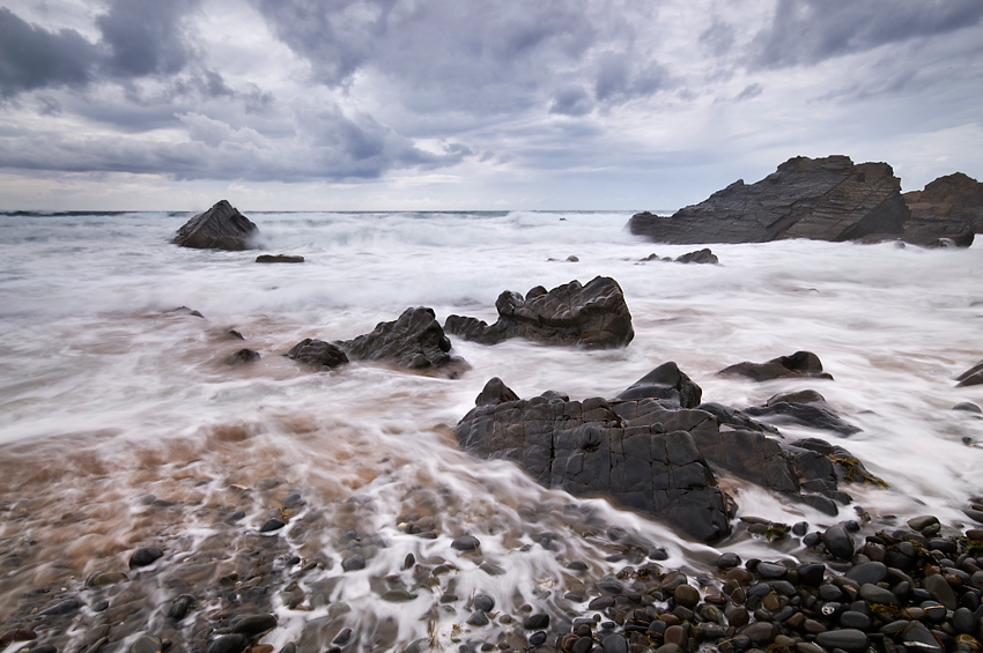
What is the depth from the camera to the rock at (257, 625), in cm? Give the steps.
Edges: (232, 631), (276, 618)
Real size parallel to the image plane ~ 22.7 cm
Apparent size = sqrt((276 - 232)**2 + (631 - 618)**2) = 46 px
Focal length ~ 500 px
Depth = focal length * real size / apparent size = 500 * 22.7 / 46 = 246.7 cm
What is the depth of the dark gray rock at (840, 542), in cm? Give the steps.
Edges: (838, 524), (839, 558)
Real size parallel to the image plane ~ 19.0 cm
Apparent size = sqrt((839 - 838)**2 + (558 - 524)**2) = 34 px
Depth = focal length * real size / apparent size = 500 * 19.0 / 34 = 279.4 cm
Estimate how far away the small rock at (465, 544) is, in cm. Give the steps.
Edges: (451, 546), (479, 541)
Real size parallel to the image plane ~ 17.8 cm
Apparent size = sqrt((479 - 451)**2 + (546 - 541)**2) = 28 px
Depth = focal length * real size / apparent size = 500 * 17.8 / 28 = 317.9 cm
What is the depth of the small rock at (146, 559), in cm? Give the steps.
Edges: (128, 560), (163, 552)
Real size parallel to the image plane ~ 21.1 cm
Apparent size = sqrt((163 - 128)**2 + (560 - 552)**2) = 36 px
Depth = focal length * real size / apparent size = 500 * 21.1 / 36 = 293.1 cm
